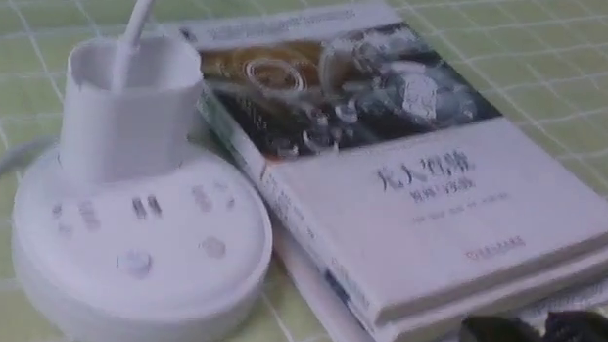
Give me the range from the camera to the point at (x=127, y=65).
About 44.6 centimeters
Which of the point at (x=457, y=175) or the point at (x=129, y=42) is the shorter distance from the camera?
The point at (x=129, y=42)
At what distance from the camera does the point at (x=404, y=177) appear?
About 53.4 centimeters
